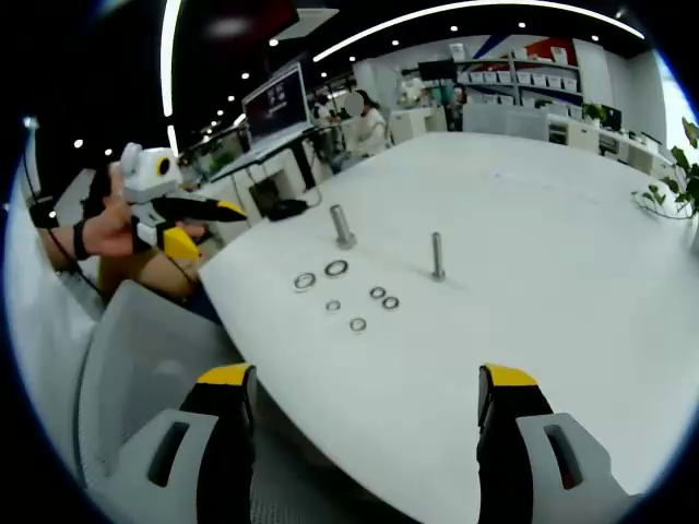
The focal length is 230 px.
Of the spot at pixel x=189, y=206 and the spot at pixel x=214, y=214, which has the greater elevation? The spot at pixel x=189, y=206.
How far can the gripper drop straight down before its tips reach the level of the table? 0.071m.
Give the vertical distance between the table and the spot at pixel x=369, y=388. 0.000m.
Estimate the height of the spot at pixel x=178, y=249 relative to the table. 0.145m.
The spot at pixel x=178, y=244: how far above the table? 0.150m.
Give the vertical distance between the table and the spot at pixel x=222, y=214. 0.131m.
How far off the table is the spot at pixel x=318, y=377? 0.000m.
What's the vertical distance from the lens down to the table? 0.195m.
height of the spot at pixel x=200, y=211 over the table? 0.150m.
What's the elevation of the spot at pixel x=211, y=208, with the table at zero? 0.145m.
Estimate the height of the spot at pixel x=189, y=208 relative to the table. 0.163m.
